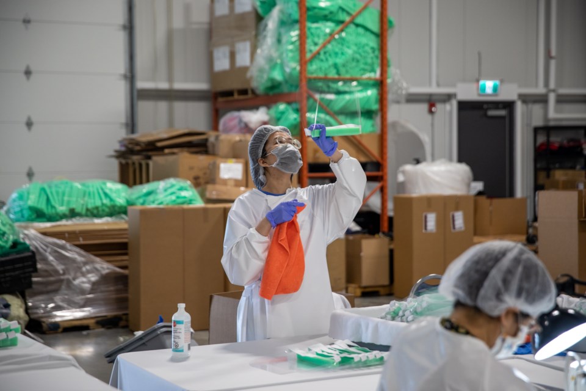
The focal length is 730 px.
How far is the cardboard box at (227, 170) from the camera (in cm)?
709.8
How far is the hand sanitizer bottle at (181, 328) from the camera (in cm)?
278.9
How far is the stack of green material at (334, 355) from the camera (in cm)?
263.1
